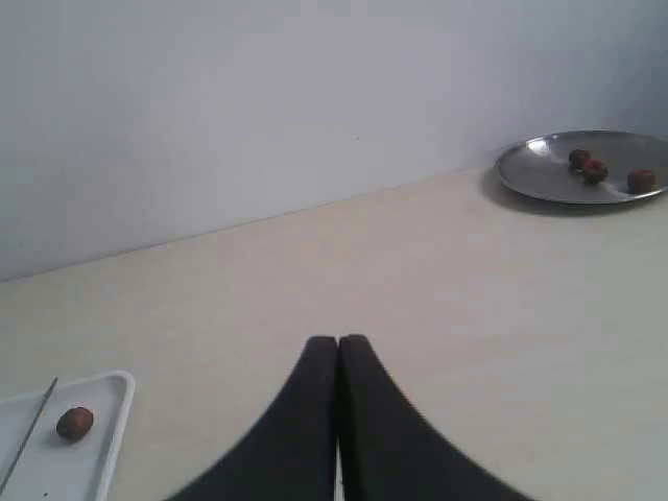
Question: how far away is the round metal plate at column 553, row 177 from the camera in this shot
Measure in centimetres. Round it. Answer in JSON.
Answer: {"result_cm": 66}

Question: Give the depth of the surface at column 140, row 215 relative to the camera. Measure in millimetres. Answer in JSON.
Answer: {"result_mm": 689}

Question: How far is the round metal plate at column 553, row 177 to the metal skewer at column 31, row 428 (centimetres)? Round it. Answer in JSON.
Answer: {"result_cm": 62}

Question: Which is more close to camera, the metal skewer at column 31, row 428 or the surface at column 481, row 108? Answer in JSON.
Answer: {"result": "metal skewer at column 31, row 428"}

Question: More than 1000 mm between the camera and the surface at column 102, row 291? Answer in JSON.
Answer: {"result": false}

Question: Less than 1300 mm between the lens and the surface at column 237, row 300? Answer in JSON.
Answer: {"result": true}

